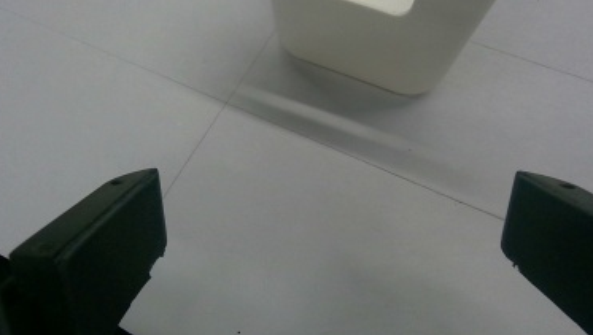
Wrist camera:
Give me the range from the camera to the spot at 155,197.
Depth: 8.5 centimetres.
